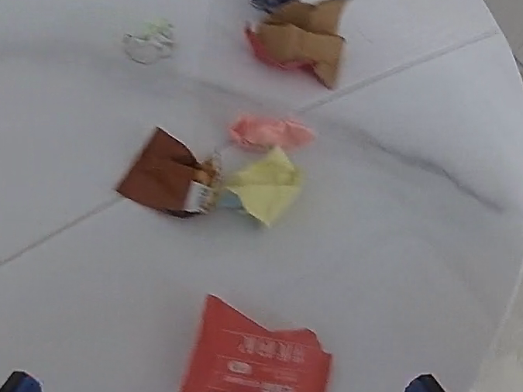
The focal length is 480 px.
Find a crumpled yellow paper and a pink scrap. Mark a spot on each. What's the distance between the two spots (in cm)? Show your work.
Crumpled yellow paper: at (270, 183), depth ≈ 29.5 cm
Pink scrap: at (270, 133), depth ≈ 31.7 cm
Gap across the image ≈ 3.9 cm
Depth gap = 31.7 - 29.5 = 2.2 cm
Distance = √(gap across the image² + depth gap²) = √(3.9² + 2.2²) = 4.5 cm
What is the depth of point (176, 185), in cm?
29.1
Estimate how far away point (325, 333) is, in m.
0.280
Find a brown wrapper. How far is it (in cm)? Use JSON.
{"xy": [160, 171], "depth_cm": 29.7}
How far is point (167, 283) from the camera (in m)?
0.281
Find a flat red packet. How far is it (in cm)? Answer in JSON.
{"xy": [252, 349], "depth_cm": 24.8}
